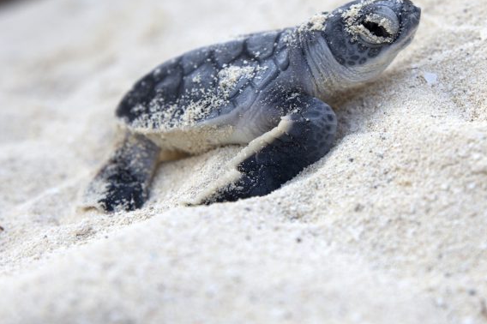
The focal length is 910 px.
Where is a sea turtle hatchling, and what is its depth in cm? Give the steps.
Location: (253, 100)
Endpoints: (87, 190), (418, 14)
Span in pixels = sqrt((418 - 87)**2 + (190 - 14)**2) = 375 px
Physical span ~ 7.9 cm
Depth = focal length * physical span / span in pixels = 910 * 7.9 / 375 = 19.2 cm
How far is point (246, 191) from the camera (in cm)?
17.2
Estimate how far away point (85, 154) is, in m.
0.223
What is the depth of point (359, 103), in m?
0.196
